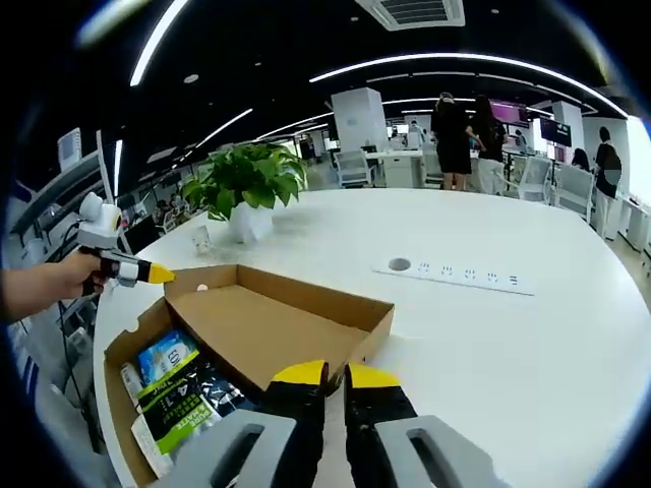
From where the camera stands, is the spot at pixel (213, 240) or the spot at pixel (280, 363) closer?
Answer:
The spot at pixel (280, 363)
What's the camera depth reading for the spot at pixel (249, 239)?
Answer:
0.613 m
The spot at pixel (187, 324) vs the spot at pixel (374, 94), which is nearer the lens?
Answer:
The spot at pixel (187, 324)
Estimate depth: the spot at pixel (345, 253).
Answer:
0.450 m
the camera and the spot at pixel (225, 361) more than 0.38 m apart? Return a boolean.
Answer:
False
